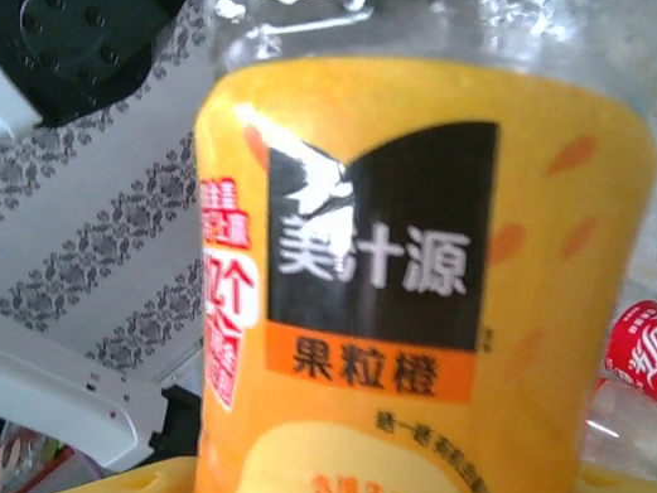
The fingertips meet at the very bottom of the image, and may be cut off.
[request] What direction, left or right, puts the gripper in line with the red label located at (x=650, y=333)?
[reply] right
[request] Tell me how much farther the gripper must advance to line up with the red label located at (x=650, y=333). Report lengths in cm. No need to be exact.
[reply] 21 cm
